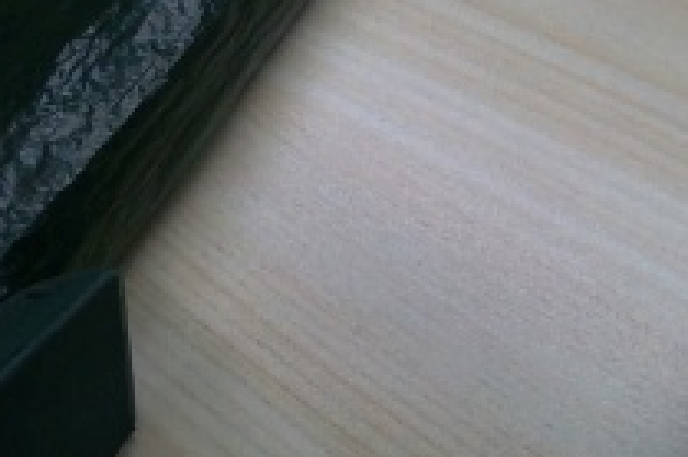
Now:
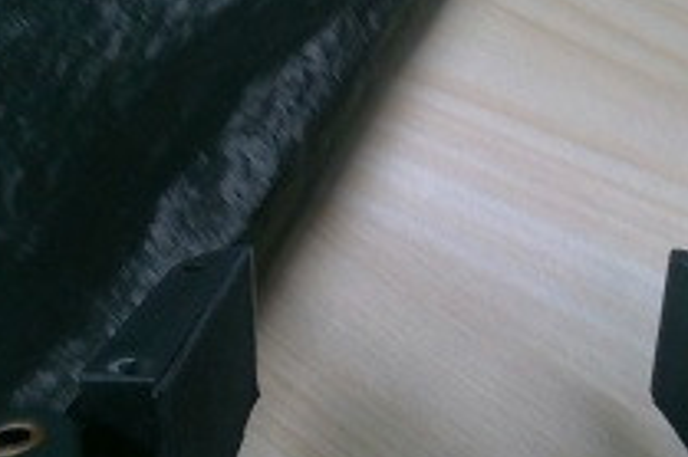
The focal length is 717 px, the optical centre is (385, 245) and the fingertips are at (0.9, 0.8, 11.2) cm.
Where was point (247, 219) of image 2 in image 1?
[149, 100]
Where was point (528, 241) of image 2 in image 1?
[489, 136]
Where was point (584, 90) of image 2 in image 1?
out of view
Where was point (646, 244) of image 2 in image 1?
[618, 145]
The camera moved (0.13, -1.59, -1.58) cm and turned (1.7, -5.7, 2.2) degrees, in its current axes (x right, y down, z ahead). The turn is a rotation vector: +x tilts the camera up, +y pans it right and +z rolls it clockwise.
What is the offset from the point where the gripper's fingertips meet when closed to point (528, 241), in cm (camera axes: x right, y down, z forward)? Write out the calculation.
In image 1: (489, 136)
Lens distortion: small
Without the rotation = (489, 136) rotated by (-1.7, 5.7, -2.2) degrees = (559, 150)
Disparity in y = 150 - 241 = -91 px
Pixels from centre = 150 - 245 = -95 px
Depth = (focal length * move down - pixels from centre * move ahead) / disparity = (717 * (-1.59) - (-95) * (-1.58)) / (-91) = (-1140.03 - 150.1) / (-91) = -1290.13 / (-91) = 14.2 cm
Right of the camera = (x - centre x) * depth / focal length = (528 - 385) * 14.2 / 717 = 2.8 cm
Down from the camera = (y - centre y) * depth / focal length = (241 - 245) * 14.2 / 717 = -0.1 cm
Offset = (right, down, depth) - fingertips = (2.8, -0.1, 14.2) - (0.9, 0.8, 11.2) = (1.9, -0.9, 3.0) cm
Between the fingers? no
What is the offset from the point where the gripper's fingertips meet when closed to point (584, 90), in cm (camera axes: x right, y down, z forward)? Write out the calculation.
In image 1: out of view, so can't triangulate
Estimated depth ≈ 15.4 cm
Right of the camera = (x - centre x) * depth / focal length = (584 - 385) * 15.4 / 717 = 4.3 cm
Down from the camera = (y - centre y) * depth / focal length = (90 - 245) * 15.4 / 717 = -3.3 cm
Offset = (right, down, depth) - fingertips = (4.3, -3.3, 15.4) - (0.9, 0.8, 11.2) = (3.4, -4.1, 4.2) cm
Between the fingers? no
